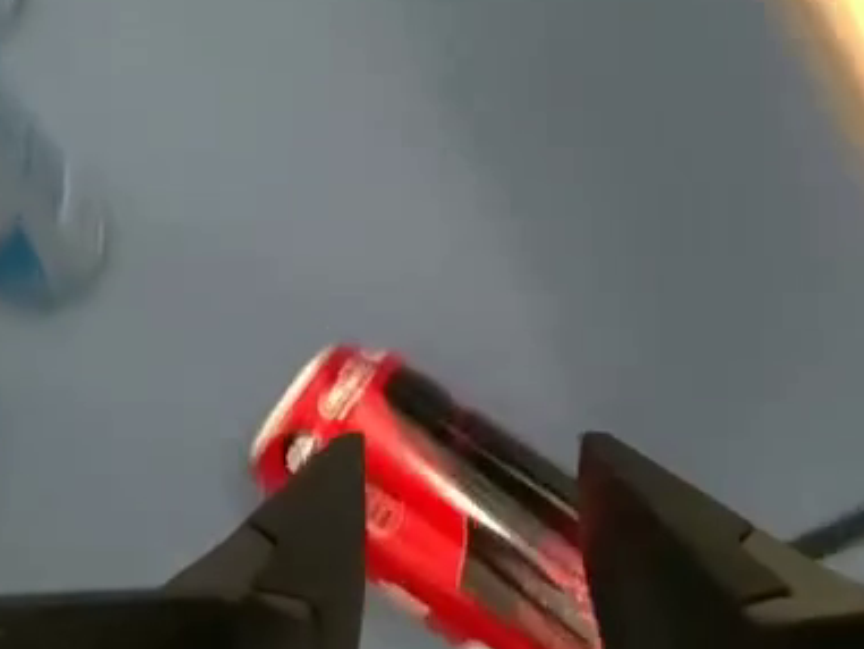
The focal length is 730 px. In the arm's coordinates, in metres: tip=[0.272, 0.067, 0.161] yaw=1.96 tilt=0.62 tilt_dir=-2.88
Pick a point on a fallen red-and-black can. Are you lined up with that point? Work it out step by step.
Fallen red-and-black can: pixel (436, 523)
Going straight down, the gripper lands at: (426, 493)
Error right in the picture ≈ 0.002 m
Error up in the picture ≈ -0.007 m
Picture right, in the arm's axes = (cos(yaw), sin(yaw)) = (cos(1.96), sin(1.96)) = (-0.379, 0.925)
Picture up, in the arm's axes = (-sin(yaw), cos(yaw)) = (-0.925, -0.379)
Move = error right × picture right + error up × picture up = 0.002 × (-0.379, 0.925) + (-0.007) × (-0.925, -0.379) = (0.006, 0.005) m
Goal = tip + move = (0.272, 0.067) + (0.006, 0.005) = (0.278, 0.072) m
Length of the move = √(0.006² + 0.005²) = 0.008 m
Lined up (within 0.02 m)? 0.008 < 0.02, so yes
